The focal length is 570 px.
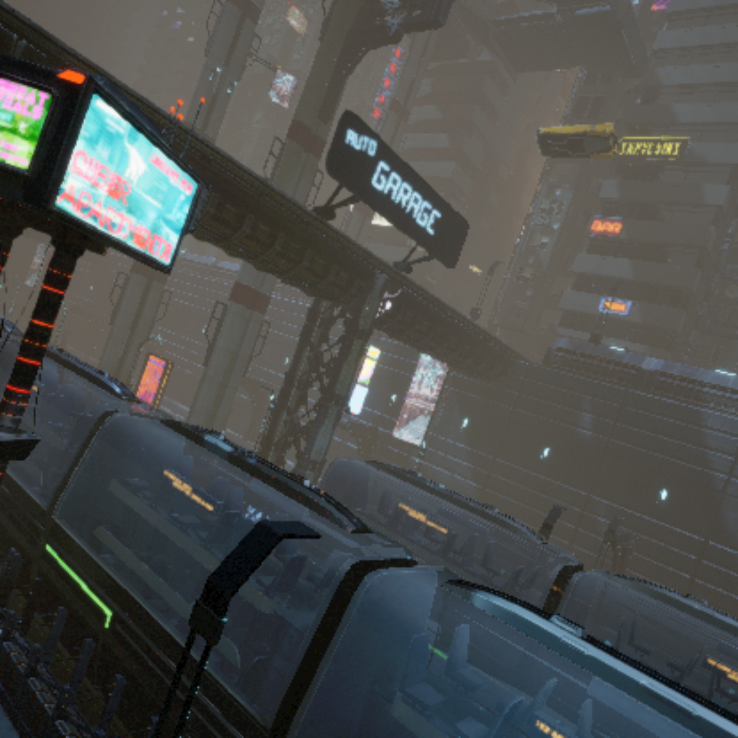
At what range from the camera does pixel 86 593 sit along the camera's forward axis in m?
11.8

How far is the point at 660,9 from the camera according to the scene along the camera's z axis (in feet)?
158

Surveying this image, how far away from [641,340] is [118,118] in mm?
38825

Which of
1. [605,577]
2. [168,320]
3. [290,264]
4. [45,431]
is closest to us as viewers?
[45,431]

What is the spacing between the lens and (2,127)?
683 centimetres

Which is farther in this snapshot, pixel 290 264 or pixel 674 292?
pixel 674 292

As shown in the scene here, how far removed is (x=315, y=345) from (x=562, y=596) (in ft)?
55.0

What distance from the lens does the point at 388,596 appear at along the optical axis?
8485 mm

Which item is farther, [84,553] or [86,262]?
[86,262]

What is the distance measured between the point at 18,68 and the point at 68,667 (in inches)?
478

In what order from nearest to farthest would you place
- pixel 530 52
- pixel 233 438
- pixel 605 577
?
pixel 605 577
pixel 233 438
pixel 530 52

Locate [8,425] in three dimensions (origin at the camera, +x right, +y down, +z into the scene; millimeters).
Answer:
(-4631, 790, 7829)

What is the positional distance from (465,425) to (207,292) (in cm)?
3162

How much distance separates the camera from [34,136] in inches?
266

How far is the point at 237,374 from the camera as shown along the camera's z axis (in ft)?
106

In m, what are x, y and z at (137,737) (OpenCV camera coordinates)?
(-4.10, 6.62, 10.07)

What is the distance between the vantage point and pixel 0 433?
780 cm

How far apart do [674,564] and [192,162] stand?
86.0 feet

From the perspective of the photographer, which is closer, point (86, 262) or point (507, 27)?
point (507, 27)

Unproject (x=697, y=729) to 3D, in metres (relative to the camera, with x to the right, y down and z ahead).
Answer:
(3.61, 3.97, 5.60)

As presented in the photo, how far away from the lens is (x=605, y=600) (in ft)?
86.6

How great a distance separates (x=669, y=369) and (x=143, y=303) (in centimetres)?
3218

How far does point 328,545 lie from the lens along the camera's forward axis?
18.9 meters
